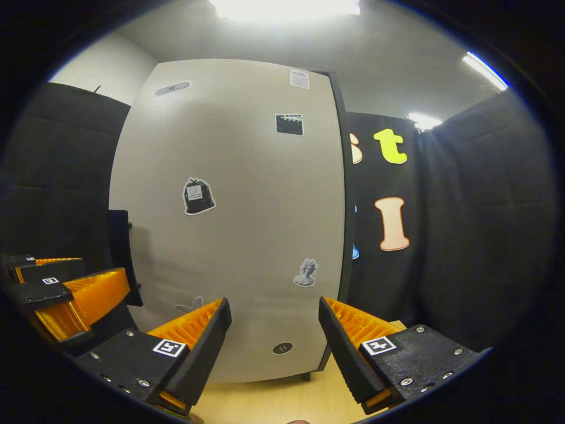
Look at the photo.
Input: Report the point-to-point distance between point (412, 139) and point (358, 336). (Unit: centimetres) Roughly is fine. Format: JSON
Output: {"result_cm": 130}
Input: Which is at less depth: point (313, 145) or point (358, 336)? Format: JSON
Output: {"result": "point (358, 336)"}
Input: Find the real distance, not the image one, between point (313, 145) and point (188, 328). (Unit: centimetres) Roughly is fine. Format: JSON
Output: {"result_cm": 30}
